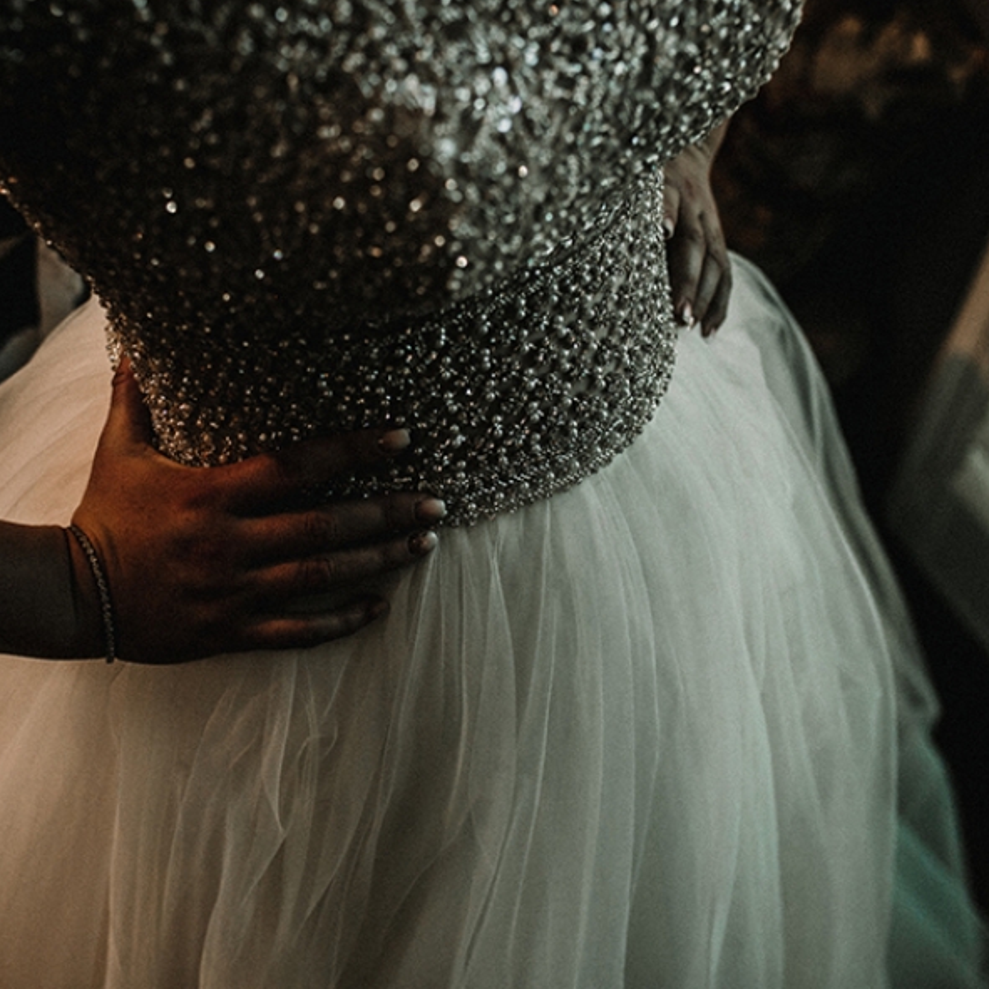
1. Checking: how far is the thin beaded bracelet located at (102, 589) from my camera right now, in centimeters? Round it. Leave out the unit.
60
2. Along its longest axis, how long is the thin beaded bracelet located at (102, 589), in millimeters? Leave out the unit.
60
